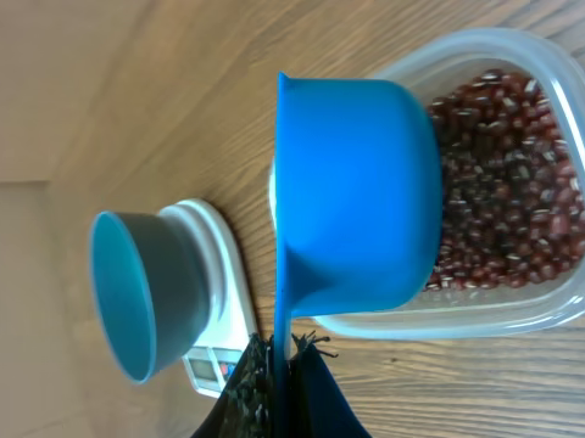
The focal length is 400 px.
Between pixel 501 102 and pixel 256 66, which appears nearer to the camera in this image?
pixel 501 102

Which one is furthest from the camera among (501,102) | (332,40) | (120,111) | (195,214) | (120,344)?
(120,111)

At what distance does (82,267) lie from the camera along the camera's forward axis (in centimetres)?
86.8

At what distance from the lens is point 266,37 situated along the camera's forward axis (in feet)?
1.083

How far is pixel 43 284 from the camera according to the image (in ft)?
3.402

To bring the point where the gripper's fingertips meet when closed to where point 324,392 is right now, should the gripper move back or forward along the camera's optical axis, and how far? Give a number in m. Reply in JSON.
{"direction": "back", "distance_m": 0.028}

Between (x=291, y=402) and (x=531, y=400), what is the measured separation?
0.198 meters

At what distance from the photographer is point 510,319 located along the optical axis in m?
0.144

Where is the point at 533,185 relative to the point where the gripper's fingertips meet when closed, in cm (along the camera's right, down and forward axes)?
(9.6, -4.8, 6.1)

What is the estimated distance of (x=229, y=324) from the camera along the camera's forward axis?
15.19 inches

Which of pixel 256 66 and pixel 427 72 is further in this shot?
pixel 256 66

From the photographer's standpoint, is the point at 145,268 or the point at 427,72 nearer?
the point at 427,72

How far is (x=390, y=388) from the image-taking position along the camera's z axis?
27.8cm

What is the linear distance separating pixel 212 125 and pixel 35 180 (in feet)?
2.742

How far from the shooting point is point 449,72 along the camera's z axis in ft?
0.527

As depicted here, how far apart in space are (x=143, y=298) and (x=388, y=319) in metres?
0.347

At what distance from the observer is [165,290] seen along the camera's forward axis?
1.078 feet

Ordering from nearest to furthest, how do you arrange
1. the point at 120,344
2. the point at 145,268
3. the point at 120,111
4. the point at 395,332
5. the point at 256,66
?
the point at 395,332 → the point at 145,268 → the point at 256,66 → the point at 120,344 → the point at 120,111

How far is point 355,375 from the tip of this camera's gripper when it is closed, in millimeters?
229

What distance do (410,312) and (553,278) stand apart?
2.45 inches

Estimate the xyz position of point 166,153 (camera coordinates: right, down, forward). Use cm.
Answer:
(-15.8, -8.2, 49.5)

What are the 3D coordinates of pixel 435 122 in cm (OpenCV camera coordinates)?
(6.6, -4.5, 18.2)

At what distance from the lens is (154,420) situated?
0.646 m

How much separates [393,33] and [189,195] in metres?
0.300

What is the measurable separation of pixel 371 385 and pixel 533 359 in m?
0.120

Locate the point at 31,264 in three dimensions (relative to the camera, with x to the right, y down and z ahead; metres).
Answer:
(-0.683, 0.119, 1.026)

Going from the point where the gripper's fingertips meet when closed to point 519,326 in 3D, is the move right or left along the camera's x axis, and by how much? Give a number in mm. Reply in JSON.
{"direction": "right", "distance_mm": 82}
